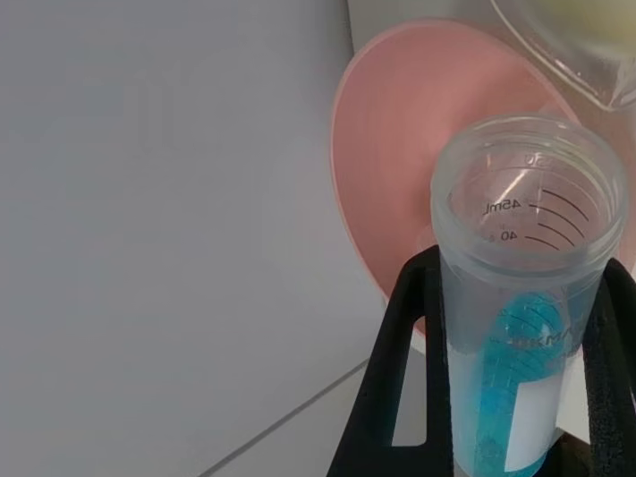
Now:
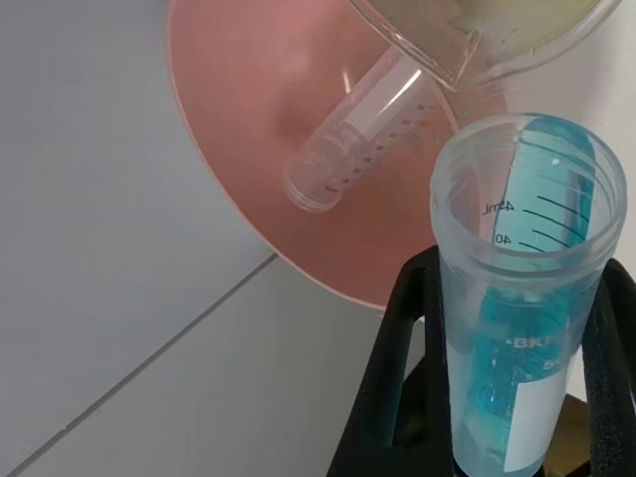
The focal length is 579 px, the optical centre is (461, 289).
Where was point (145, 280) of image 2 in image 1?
[275, 352]
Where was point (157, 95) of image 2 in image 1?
[311, 182]
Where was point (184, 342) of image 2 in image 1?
[300, 420]
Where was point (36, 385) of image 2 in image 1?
[166, 441]
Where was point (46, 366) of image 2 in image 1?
[179, 423]
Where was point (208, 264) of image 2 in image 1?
[332, 345]
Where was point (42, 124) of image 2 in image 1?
[216, 198]
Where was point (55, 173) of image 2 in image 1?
[219, 242]
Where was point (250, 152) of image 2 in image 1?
[388, 227]
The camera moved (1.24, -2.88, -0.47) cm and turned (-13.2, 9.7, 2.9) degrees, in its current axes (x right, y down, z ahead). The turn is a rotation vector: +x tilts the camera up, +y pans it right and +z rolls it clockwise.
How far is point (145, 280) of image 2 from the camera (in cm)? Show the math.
Match in image 1: (275, 352)
Lens distortion: small
Without the rotation = (275, 352) rotated by (13.2, -9.7, -2.9) degrees = (160, 230)
Shift in y = 230 - 280 = -50 px
Pixels from centre = 230 - 289 = -59 px
Depth = (focal length * move down - pixels from centre * move ahead) / shift = (579 * (-2.88) - (-59) * (-0.47)) / (-50) = (-1667.52 - 27.73) / (-50) = -1695.25 / (-50) = 33.9 cm
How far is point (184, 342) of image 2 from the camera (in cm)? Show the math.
Match in image 1: (300, 420)
Lens distortion: small
Without the rotation = (300, 420) rotated by (13.2, -9.7, -2.9) degrees = (198, 299)
Shift in y = 299 - 342 = -43 px
Pixels from centre = 299 - 289 = 10 px
Depth = (focal length * move down - pixels from centre * move ahead) / shift = (579 * (-2.88) - 10 * (-0.47)) / (-43) = (-1667.52 - (-4.7)) / (-43) = -1662.82 / (-43) = 38.7 cm
